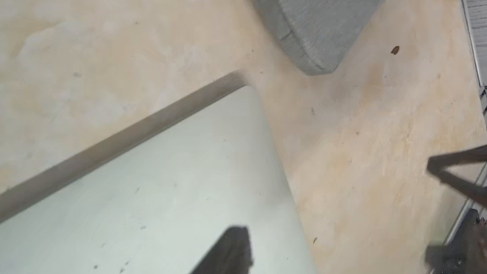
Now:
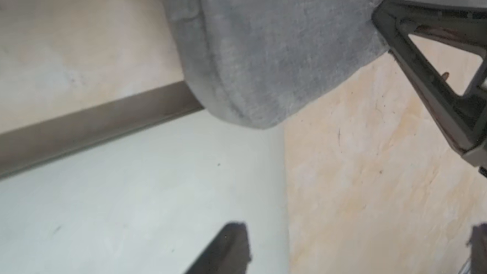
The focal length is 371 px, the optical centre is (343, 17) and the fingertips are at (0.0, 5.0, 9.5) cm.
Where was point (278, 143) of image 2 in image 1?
[262, 124]
